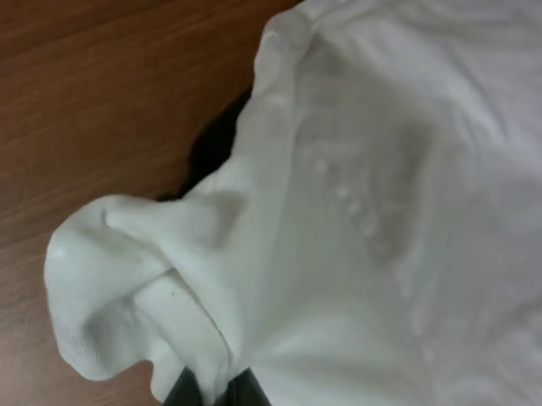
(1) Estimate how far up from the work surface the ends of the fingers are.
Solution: I'd estimate 6.7 inches.
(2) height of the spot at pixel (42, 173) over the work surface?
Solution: It's 0.0 inches up.
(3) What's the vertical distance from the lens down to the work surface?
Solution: It's 10.5 inches up.
